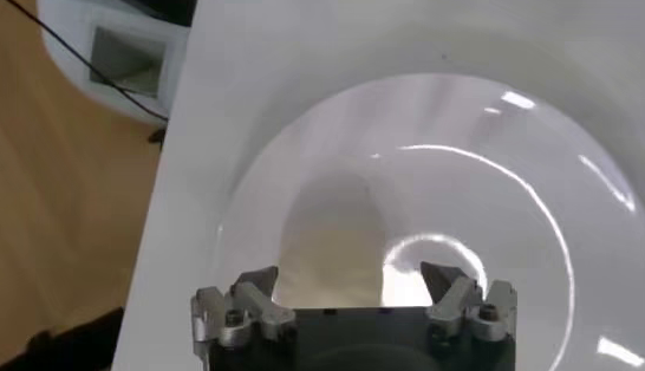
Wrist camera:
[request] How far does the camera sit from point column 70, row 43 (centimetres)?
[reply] ~89.1 cm
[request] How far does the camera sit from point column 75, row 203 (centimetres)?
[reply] ~115.1 cm
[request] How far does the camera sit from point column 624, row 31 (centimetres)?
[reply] ~28.1 cm
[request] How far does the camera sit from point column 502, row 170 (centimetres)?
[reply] ~28.1 cm
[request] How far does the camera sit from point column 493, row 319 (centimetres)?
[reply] ~14.4 cm
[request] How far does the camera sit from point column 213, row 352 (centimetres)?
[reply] ~13.8 cm
